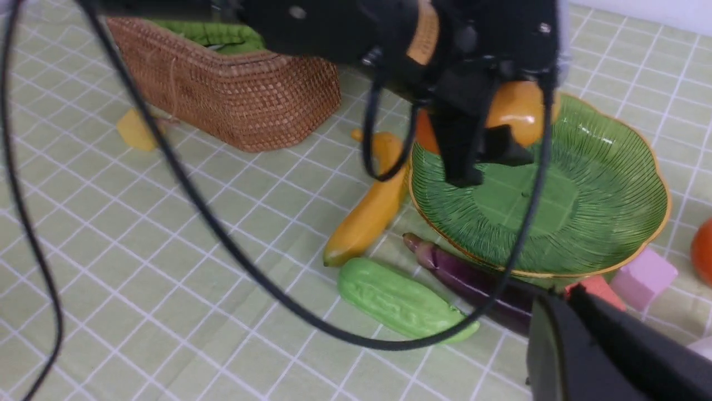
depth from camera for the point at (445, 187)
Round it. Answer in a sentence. The distance from the camera to the point at (445, 187) is 21 inches.
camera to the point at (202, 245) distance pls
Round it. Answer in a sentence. Looking through the camera, the point at (202, 245) is about 20 inches away.
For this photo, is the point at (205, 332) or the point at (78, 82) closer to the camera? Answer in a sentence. Between the point at (78, 82) and the point at (205, 332), the nearer to the camera turns out to be the point at (205, 332).
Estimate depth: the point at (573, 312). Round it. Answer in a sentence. The distance between the lens and the point at (573, 312) is 4 inches.
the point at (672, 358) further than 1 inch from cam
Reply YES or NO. YES
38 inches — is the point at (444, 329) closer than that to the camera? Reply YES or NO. YES
